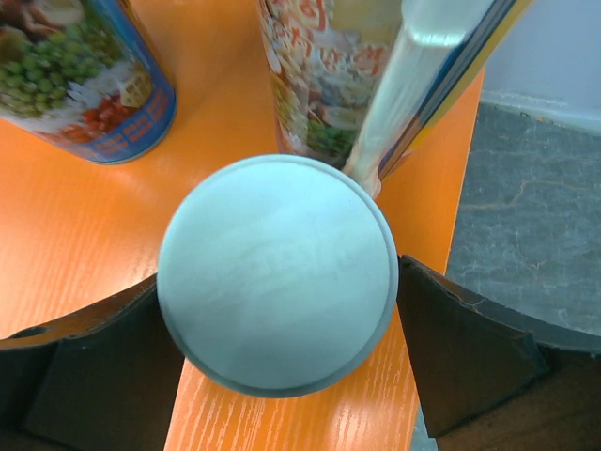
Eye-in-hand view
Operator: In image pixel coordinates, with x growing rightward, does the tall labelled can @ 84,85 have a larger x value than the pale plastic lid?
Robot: no
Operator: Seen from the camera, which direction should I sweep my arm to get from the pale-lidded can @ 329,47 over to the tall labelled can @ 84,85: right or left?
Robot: left
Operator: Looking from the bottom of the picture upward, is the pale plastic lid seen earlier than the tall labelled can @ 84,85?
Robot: yes
